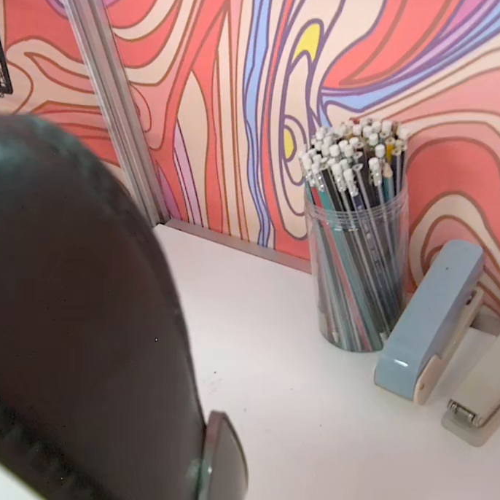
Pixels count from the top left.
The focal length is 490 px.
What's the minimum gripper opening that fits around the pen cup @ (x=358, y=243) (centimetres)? Approximately 8.0 cm.
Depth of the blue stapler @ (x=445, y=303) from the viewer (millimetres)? Approximately 425 mm.
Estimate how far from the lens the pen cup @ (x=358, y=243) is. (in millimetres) Approximately 409 mm.
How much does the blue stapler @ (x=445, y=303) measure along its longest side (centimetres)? Approximately 15.2 cm.
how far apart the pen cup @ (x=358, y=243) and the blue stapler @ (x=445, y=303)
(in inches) Approximately 3.8 in.
